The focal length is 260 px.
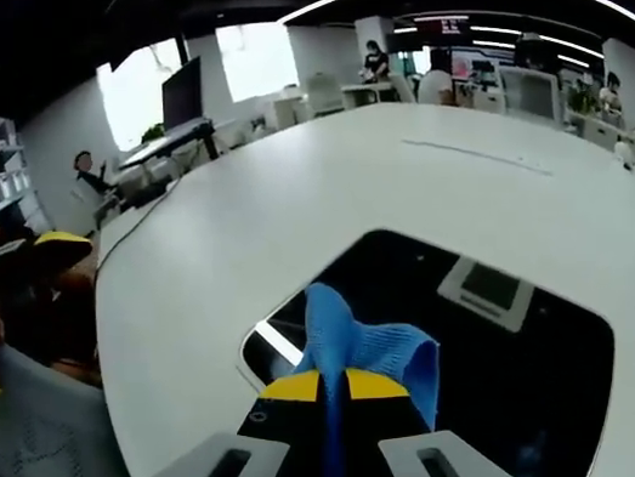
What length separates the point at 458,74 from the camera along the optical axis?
201.4cm

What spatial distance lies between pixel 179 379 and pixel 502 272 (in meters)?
0.242

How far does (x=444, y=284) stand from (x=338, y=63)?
6683 millimetres

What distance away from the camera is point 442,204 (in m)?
0.250

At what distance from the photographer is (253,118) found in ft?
15.289

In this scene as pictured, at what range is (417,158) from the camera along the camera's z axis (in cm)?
37.9

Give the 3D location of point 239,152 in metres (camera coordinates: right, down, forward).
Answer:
(-0.211, -0.238, 0.654)

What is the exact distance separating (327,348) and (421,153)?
38.7 cm

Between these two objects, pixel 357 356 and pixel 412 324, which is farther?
pixel 412 324

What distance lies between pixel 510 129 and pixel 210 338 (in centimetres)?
82.7

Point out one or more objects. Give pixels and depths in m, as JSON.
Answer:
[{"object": "cleaning cloth", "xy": [372, 348], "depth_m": 0.107}]

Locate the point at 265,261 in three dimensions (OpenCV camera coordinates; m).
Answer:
(-0.047, 0.020, 0.226)

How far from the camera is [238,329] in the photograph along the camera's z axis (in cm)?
16.7

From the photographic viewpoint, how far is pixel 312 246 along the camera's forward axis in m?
0.230

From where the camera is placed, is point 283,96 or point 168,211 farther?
point 283,96

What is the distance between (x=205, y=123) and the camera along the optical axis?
2.269 feet

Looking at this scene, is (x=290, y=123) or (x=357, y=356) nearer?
(x=357, y=356)

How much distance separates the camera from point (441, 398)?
9.7 cm
